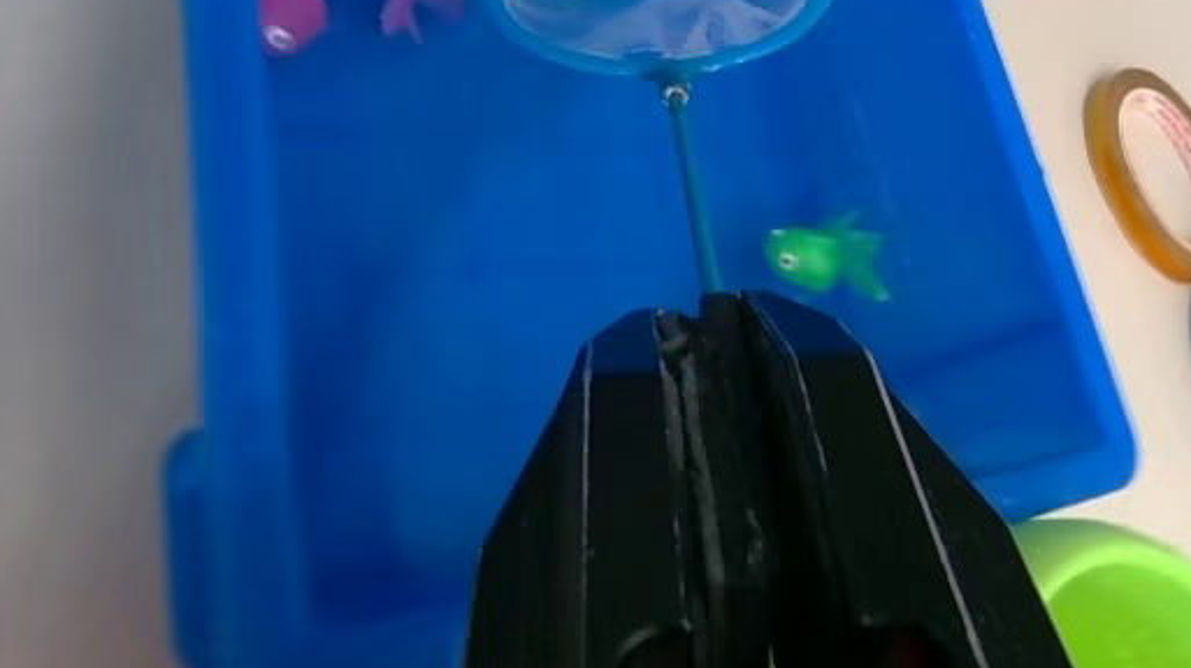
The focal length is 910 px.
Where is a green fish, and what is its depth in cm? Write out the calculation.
Position in the image: (825, 260)
Opposite edges: (769, 258), (876, 258)
Span in pixels = 876 - 769 = 107 px
Actual span ≈ 3.0 cm
Depth = focal length × actual span / span in pixels = 910 × 3.0 / 107 = 25.5 cm
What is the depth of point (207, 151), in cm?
13.0
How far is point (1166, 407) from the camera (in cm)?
35.2
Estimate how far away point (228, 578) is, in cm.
11.3
